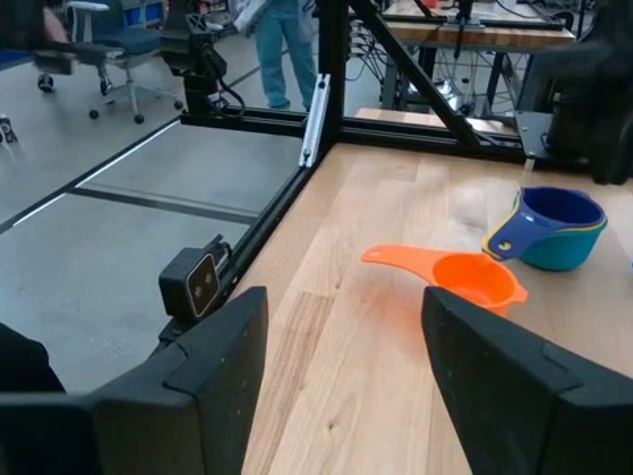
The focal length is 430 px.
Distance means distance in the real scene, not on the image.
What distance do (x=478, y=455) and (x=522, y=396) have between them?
2.2 centimetres

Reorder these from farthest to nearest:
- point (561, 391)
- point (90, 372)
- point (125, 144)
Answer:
point (125, 144)
point (90, 372)
point (561, 391)

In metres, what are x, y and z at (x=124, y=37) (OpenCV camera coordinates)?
(-1.396, -1.454, 3.075)

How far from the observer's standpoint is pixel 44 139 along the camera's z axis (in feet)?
9.10

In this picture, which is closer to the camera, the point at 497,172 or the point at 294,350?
the point at 294,350

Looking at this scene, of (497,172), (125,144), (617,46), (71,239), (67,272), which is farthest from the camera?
(125,144)

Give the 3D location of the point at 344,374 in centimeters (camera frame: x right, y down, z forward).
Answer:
(2.2, 10.7, 33.7)

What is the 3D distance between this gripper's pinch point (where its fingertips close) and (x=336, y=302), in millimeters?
297

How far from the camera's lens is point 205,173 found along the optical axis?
2.39 m

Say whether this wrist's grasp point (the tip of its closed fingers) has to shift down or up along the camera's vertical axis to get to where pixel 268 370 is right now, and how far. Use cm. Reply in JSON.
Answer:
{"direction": "down", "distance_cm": 8.6}

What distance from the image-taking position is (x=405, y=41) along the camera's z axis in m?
1.70

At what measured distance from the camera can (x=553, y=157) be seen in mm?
621

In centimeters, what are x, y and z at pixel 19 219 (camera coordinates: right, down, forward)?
(-139.2, -8.4, 197.3)

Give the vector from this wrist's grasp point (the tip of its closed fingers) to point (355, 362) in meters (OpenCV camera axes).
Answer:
(0.022, 0.082, 0.237)

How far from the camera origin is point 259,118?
759mm

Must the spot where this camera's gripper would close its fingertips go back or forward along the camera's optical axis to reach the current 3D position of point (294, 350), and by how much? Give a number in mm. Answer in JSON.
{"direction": "forward", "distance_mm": 246}

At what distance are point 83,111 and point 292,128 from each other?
3.12 meters

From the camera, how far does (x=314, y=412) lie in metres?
0.31

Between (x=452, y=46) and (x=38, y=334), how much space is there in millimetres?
1811

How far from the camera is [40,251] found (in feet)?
5.81

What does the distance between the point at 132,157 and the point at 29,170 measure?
555 millimetres

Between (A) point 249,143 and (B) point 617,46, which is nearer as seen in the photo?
(B) point 617,46

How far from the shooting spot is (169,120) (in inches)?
121.31

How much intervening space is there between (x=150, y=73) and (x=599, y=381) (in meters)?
4.14

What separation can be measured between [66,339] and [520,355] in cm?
158.9

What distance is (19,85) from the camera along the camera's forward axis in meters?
3.74

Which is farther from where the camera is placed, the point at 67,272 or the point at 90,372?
the point at 67,272
